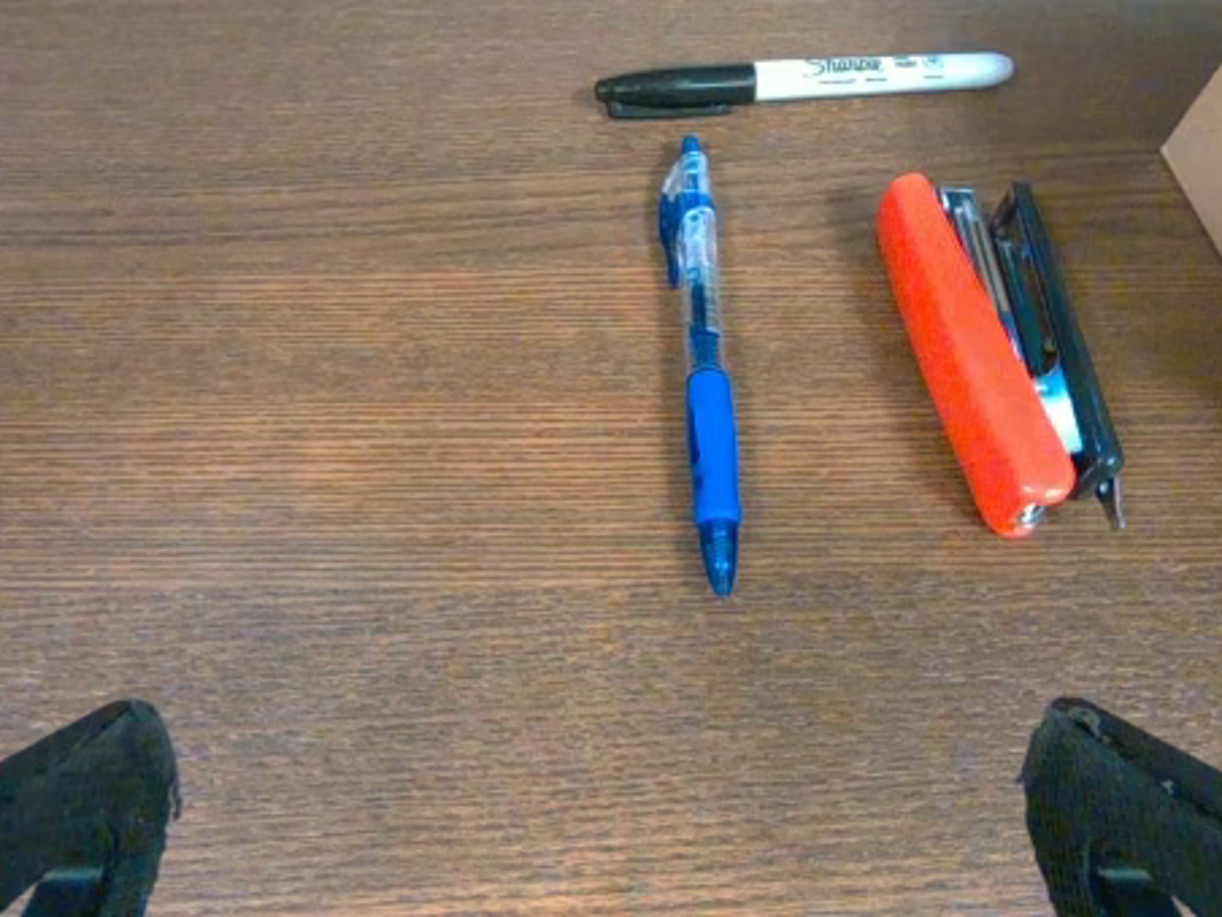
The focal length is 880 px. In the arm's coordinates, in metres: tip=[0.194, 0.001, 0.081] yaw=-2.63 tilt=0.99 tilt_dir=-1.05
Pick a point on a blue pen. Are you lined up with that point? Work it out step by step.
Blue pen: pixel (690, 212)
Spot straight below the gripper: (607, 839)
Gap right in the picture ≈ 0.022 m
Gap up in the picture ≈ 0.163 m
Picture right, in the arm's axes = (cos(yaw), sin(yaw)) = (cos(-2.63), sin(-2.63)) = (-0.872, -0.490)
Picture up, in the arm's axes = (-sin(yaw), cos(yaw)) = (0.490, -0.872)
Move = gap right × picture right + gap up × picture up = 0.022 × (-0.872, -0.490) + 0.163 × (0.490, -0.872) = (0.061, -0.153) m
New position = tip + move = (0.194, 0.001) + (0.061, -0.153) = (0.255, -0.152) m
Distance to move = √(0.061² + (-0.153)²) = 0.165 m
Lined up (within 0.02 m)? 0.165 ≥ 0.02, so no
